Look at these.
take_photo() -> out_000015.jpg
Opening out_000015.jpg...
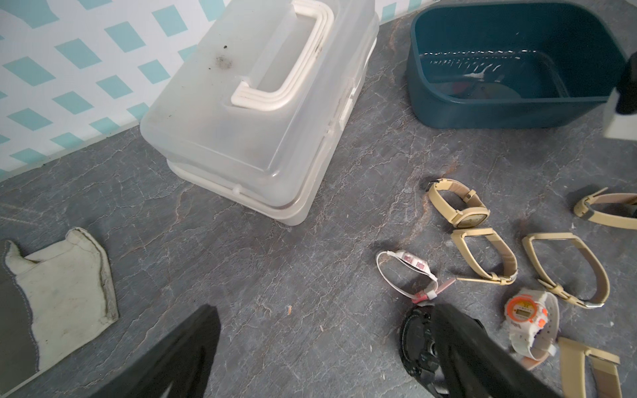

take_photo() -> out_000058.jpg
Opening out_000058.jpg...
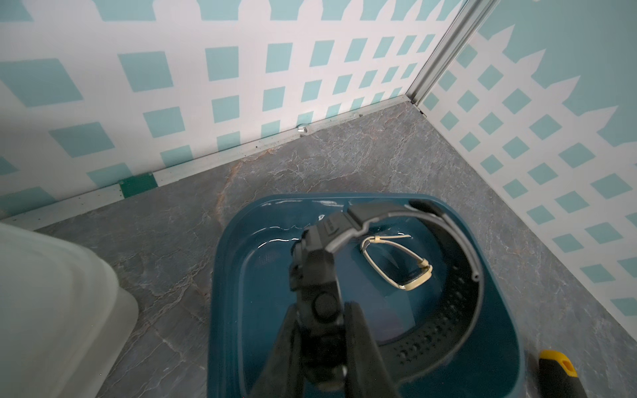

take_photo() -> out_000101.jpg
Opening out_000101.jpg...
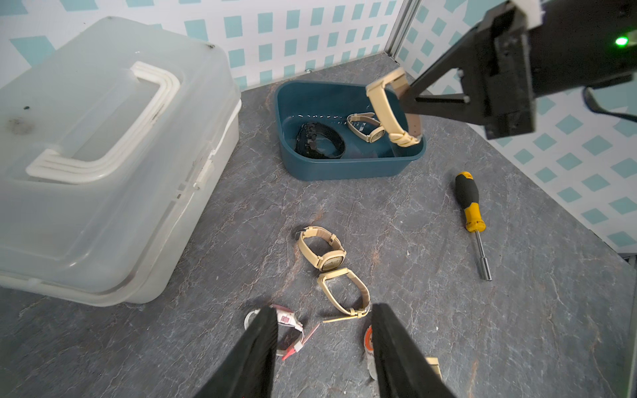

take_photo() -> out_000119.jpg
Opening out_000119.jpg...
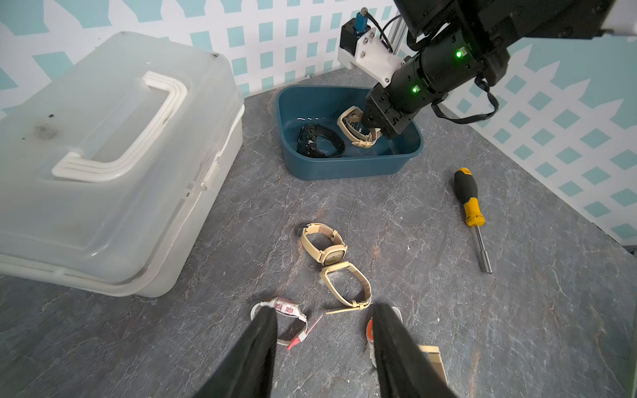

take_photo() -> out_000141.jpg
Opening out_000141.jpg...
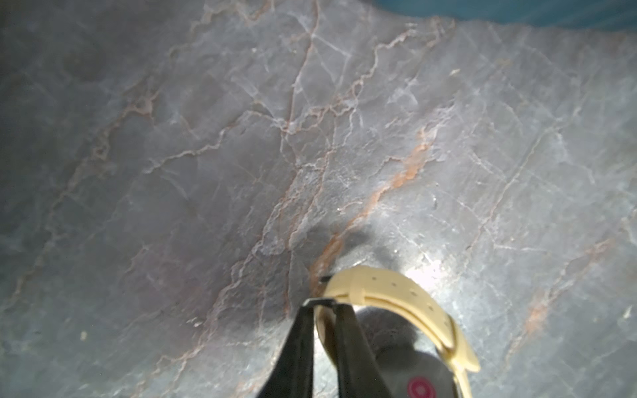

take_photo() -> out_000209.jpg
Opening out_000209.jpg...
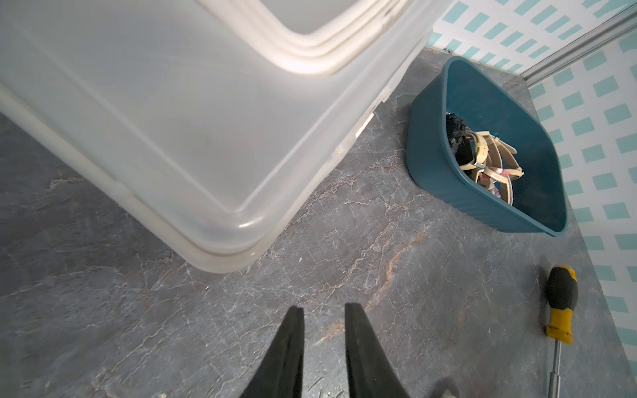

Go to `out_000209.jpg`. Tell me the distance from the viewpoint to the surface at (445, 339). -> The surface at (445, 339) sits about 24.5 centimeters away.
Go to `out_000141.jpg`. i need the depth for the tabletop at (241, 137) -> Somewhere near 8.8 centimeters.
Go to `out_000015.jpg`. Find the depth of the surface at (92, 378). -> It's roughly 23.3 centimeters from the lens.
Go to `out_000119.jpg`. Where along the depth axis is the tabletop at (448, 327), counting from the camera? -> 29.4 centimeters from the camera.
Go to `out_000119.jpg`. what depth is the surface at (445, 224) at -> About 38.1 centimeters from the camera.
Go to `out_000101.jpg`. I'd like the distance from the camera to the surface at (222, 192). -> It's roughly 31.7 centimeters from the lens.
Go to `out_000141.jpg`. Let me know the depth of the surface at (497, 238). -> It's 10.5 centimeters away.
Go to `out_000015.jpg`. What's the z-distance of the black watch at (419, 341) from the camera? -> It's 19.8 centimeters away.
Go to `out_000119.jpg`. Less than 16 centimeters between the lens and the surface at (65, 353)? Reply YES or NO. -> NO
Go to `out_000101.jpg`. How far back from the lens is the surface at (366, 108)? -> The depth is 44.4 centimeters.
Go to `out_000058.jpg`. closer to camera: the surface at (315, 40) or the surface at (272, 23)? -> The surface at (272, 23), it seems.
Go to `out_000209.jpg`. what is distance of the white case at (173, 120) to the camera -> Roughly 6.1 centimeters.
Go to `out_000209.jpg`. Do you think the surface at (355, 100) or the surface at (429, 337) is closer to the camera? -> the surface at (355, 100)
